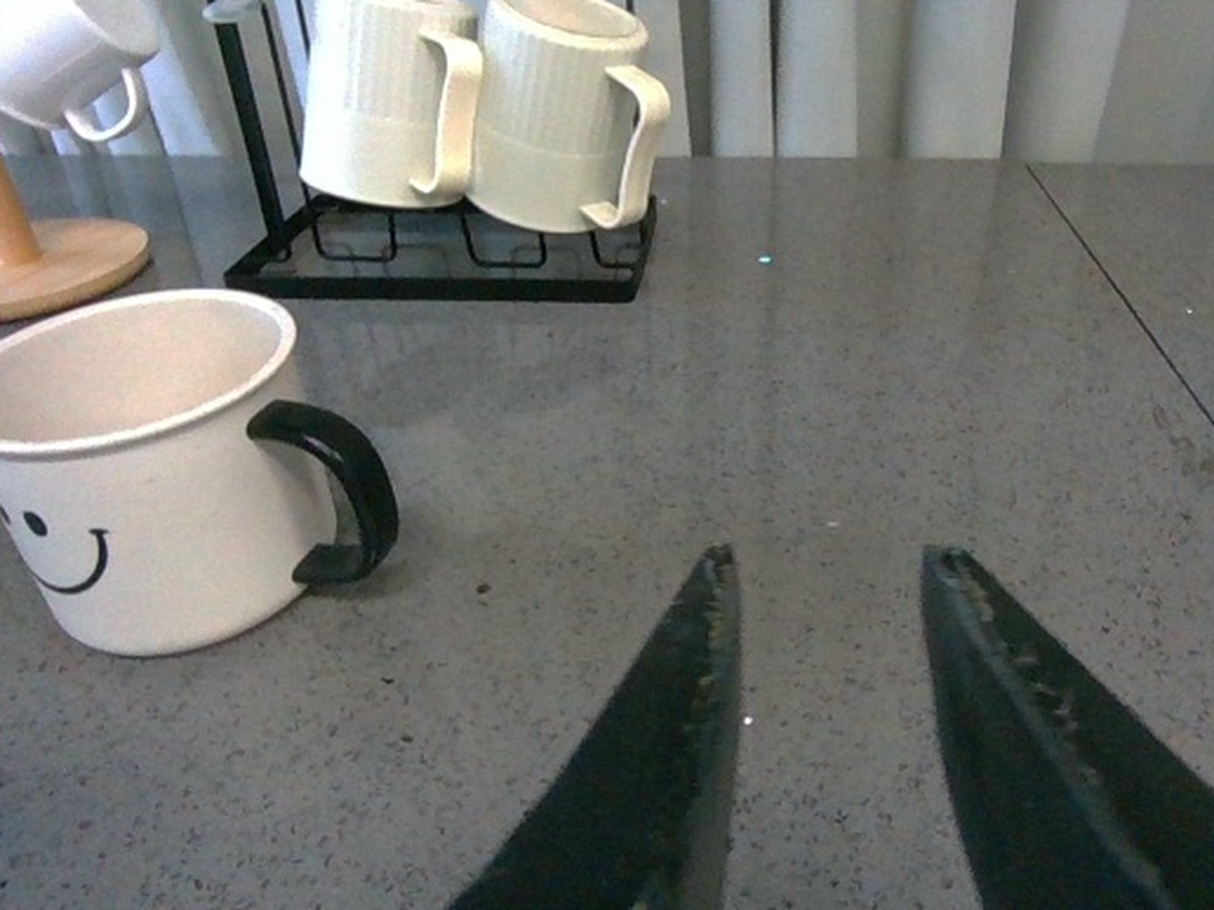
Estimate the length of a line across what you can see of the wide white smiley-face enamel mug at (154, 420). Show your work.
Real size ≈ 12.2 cm
Endpoints: (98, 305), (256, 626)
Size in pixels = √((256 - 98)² + (626 - 305)²) = 358 px
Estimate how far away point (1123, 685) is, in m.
0.284
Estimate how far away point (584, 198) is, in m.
0.466
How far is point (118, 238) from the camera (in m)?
0.579
